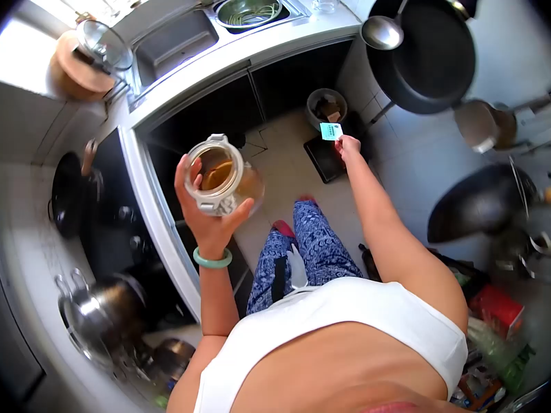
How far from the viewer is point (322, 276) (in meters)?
0.526

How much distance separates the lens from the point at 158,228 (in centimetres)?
61.7

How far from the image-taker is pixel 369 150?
1.085m

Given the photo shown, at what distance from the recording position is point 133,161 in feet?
1.989

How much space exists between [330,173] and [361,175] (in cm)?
92.8

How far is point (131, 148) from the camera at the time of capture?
608mm

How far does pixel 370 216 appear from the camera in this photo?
1.375ft

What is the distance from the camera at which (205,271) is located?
338 millimetres

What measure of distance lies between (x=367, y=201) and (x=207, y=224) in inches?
13.49

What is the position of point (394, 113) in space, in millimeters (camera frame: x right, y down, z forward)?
(531, -415, 770)

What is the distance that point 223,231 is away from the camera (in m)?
0.304

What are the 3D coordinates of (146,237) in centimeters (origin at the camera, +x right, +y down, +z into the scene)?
(-42.5, 10.2, 60.2)

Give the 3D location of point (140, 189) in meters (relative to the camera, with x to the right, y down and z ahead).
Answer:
(-0.449, -0.055, 0.602)

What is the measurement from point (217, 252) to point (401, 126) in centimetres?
88.1

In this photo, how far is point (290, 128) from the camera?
1.399 m

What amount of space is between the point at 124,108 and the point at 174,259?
62.2cm
